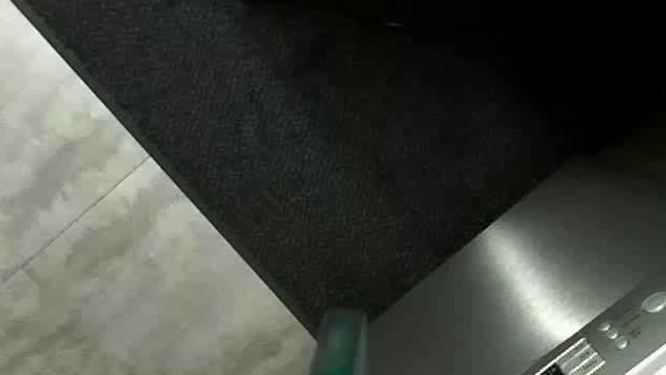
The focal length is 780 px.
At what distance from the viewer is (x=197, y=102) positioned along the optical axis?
1458 millimetres

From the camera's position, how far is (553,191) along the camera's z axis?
3.816 ft

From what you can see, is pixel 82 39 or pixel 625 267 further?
pixel 82 39

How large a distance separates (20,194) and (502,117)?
90.4cm

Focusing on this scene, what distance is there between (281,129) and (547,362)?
0.92 meters

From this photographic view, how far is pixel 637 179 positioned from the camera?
2.993 ft

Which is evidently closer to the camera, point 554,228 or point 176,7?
point 554,228

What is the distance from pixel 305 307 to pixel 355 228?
18.2 cm

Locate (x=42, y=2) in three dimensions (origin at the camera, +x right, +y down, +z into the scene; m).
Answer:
(-0.494, -0.314, 1.446)

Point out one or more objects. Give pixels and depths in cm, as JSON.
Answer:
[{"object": "round button", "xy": [653, 301], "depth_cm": 57.9}, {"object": "dishwasher", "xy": [485, 331], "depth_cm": 83.7}]

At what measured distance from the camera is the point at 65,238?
1536 mm

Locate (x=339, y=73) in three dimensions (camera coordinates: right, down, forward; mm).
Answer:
(15, -203, 1430)

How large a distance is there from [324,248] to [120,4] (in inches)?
21.86

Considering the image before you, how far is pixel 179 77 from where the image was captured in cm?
145.4

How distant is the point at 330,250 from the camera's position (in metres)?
1.47

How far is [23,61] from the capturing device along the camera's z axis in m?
1.49

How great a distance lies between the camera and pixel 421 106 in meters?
1.42

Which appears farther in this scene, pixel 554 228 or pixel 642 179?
pixel 554 228
